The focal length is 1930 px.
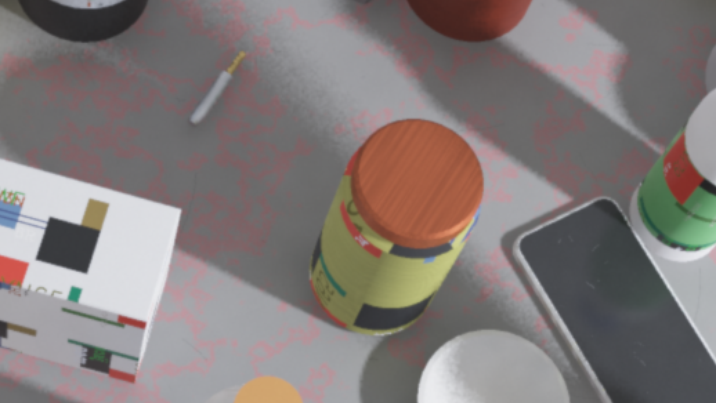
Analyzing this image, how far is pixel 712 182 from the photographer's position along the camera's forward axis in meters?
0.999

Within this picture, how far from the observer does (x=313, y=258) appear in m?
1.032

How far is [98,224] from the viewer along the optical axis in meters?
0.935

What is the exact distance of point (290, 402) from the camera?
2.685 ft

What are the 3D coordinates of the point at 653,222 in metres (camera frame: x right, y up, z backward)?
(0.164, -0.012, -1.068)

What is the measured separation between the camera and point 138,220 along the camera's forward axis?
3.083 feet

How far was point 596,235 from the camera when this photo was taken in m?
1.078

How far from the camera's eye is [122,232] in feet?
3.070

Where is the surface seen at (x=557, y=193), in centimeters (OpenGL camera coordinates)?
(11.4, 0.4, -109.4)

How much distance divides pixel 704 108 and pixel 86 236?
32.2 cm

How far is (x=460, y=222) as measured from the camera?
92.2 cm
